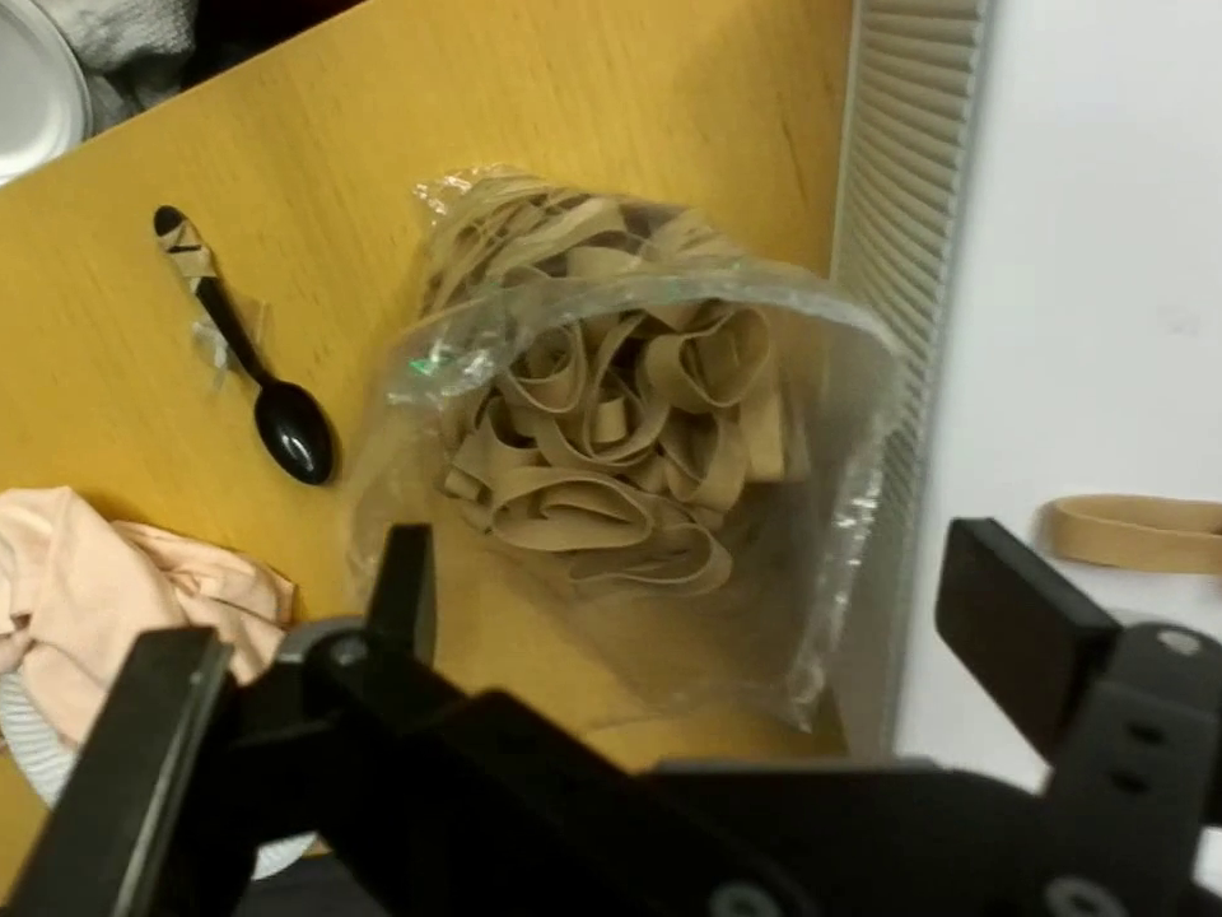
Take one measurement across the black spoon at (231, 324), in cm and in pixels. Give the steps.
True size ≈ 15.7 cm
Edges: (161, 206), (325, 481)
Size in the image = sqrt((325 - 161)^2 + (481 - 206)^2) = 320 px
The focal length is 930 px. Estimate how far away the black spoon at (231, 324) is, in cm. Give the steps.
Depth = focal length * true size / size in the image = 930 * 15.7 / 320 = 45.6 cm
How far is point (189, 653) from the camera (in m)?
0.11
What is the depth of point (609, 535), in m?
0.31
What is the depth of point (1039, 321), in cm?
26.2
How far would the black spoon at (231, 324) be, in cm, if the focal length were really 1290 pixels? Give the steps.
Depth = focal length * true size / size in the image = 1290 * 15.7 / 320 = 63.3 cm
